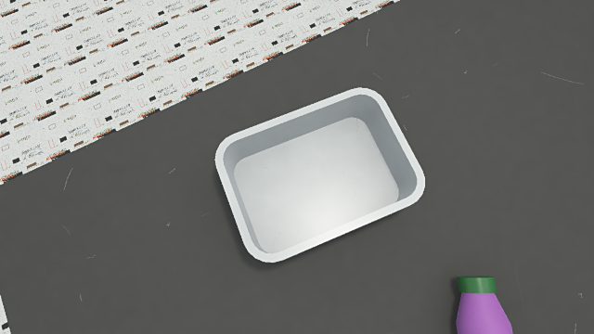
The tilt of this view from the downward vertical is 16 degrees.
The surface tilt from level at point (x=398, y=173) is 90 degrees.
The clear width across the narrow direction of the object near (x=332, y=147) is 11cm.
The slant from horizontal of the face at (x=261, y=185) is 0 degrees.
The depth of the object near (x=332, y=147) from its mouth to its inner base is 5cm.
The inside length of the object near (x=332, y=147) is 15cm.
